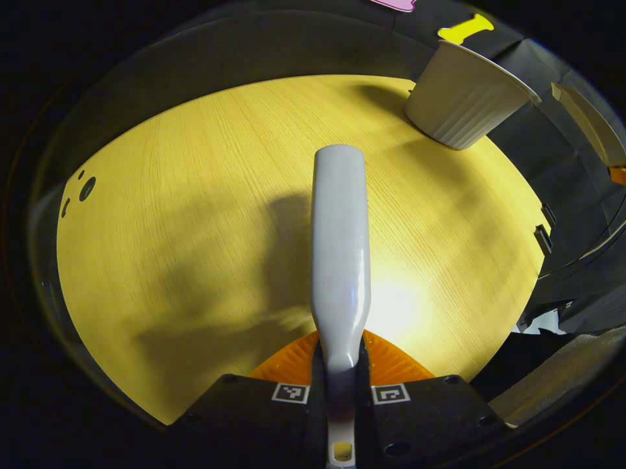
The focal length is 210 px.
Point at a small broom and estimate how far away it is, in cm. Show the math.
Location: (340, 241)
Endpoints: (312, 306), (370, 306)
Apparent size = 370 − 312 = 58 px
Actual size ≈ 3.1 cm
Distance from the camera = focal length × actual size / apparent size = 210 × 3.1 / 58 = 11.2 cm
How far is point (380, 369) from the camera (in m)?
0.082
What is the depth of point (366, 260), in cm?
11.3
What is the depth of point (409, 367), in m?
0.080
